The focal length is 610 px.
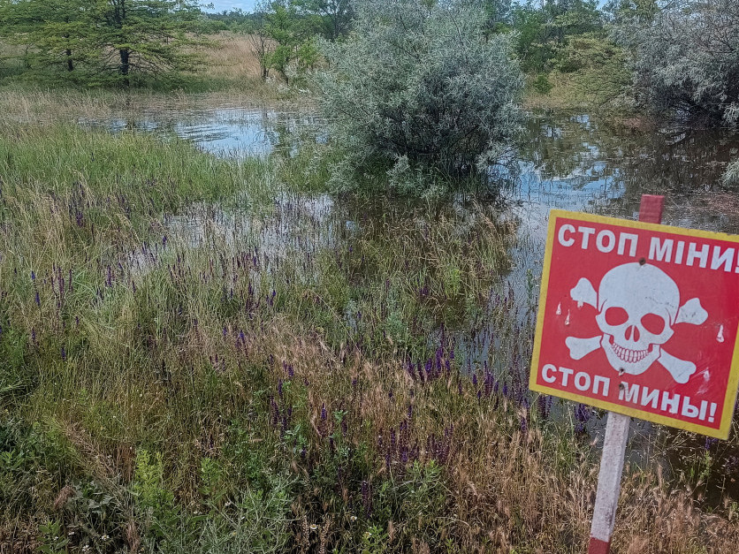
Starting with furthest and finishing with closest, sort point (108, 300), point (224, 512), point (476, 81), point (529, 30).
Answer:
1. point (529, 30)
2. point (476, 81)
3. point (108, 300)
4. point (224, 512)

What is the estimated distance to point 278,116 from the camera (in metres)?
17.2

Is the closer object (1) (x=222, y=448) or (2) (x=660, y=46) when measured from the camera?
(1) (x=222, y=448)

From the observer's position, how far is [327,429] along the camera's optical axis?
2979 millimetres

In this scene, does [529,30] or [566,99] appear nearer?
[566,99]

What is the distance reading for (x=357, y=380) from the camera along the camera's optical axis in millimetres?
3556

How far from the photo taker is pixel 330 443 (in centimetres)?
287

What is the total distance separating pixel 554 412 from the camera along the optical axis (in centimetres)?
374

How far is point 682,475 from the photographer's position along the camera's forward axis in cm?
300

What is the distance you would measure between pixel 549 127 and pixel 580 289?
49.1 feet

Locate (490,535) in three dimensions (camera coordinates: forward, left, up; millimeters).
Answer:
(2452, -492, -1050)

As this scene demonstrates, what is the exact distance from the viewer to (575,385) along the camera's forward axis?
6.04 feet

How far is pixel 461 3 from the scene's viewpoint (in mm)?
9510

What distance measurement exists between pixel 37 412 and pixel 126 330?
102 cm

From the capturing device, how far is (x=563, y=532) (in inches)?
102

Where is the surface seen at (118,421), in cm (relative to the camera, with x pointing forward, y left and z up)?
(311, 127, -74)

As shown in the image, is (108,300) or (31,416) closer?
(31,416)

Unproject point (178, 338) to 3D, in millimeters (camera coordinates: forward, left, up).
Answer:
(4115, 1286, -416)

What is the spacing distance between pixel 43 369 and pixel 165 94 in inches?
829

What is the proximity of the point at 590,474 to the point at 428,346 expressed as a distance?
1681 mm

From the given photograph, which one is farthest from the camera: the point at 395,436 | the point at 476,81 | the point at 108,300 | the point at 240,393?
the point at 476,81

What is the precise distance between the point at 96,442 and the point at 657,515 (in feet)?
8.47

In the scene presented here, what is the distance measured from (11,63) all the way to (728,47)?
28456 millimetres
